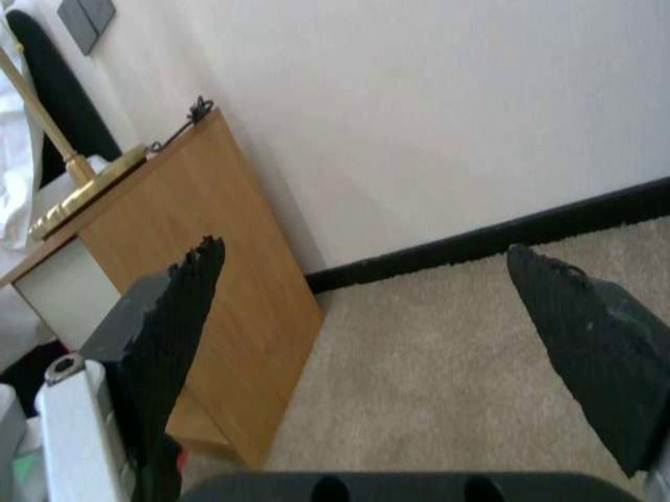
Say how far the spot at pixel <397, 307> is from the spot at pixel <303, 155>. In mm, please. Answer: Estimated: 323 mm.
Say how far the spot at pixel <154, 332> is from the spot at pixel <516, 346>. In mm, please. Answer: Estimated: 559 mm.
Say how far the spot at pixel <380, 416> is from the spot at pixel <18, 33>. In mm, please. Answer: Estimated: 1149 mm.
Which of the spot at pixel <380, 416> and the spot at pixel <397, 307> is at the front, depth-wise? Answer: That would be the spot at pixel <380, 416>.
